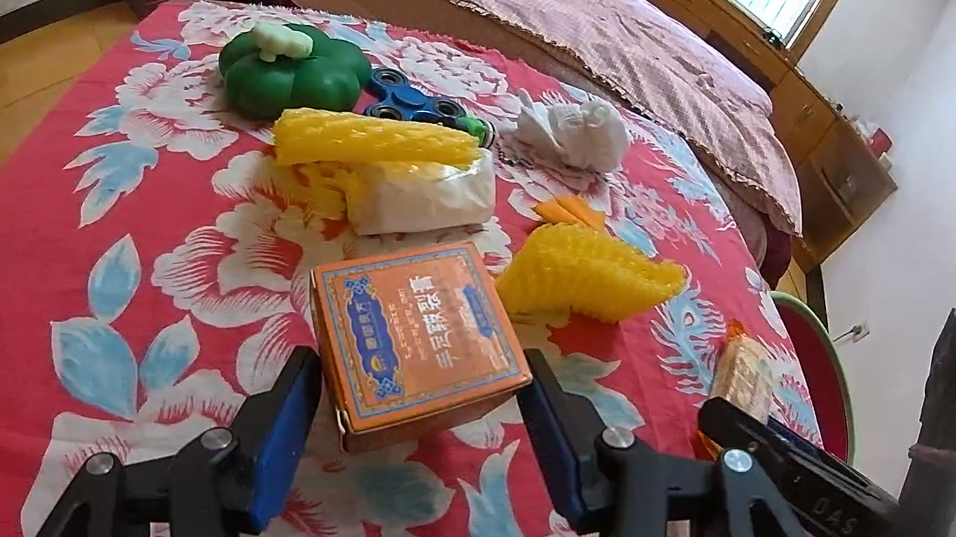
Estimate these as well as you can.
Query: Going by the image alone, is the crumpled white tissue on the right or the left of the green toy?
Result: right
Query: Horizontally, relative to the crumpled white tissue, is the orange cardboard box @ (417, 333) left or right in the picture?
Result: left
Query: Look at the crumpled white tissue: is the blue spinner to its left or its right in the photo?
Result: left
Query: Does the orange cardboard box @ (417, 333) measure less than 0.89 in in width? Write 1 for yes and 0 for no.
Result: 0
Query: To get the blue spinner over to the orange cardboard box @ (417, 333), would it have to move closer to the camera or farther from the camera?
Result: closer
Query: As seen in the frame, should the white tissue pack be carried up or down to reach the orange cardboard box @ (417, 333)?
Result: down
